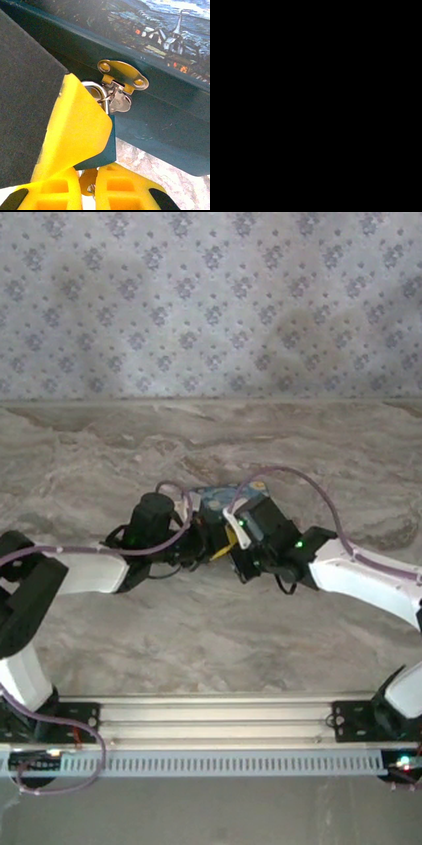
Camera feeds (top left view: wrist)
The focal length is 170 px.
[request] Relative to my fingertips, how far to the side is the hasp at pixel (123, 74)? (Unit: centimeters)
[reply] 1.5 cm to the right
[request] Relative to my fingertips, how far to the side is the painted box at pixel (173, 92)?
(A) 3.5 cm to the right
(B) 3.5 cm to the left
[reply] A
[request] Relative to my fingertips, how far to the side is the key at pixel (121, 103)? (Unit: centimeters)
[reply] 1.7 cm to the right
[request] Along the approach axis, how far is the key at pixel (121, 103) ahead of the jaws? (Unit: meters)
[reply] 0.009 m
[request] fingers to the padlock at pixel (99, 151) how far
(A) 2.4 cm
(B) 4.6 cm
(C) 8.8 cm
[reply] A
